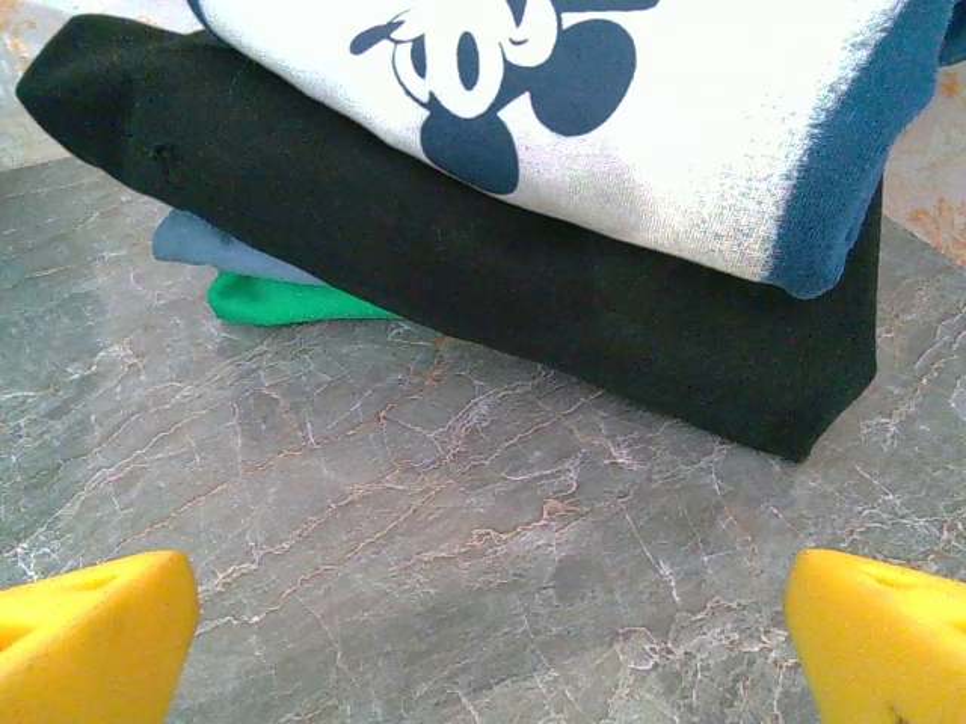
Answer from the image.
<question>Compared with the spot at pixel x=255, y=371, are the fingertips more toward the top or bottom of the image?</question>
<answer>bottom</answer>
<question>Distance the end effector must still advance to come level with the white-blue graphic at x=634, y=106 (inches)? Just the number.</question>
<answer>2.9</answer>
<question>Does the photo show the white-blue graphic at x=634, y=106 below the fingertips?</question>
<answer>no</answer>
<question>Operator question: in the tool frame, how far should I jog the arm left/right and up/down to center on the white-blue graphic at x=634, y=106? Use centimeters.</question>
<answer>right 3.2 and up 6.5</answer>
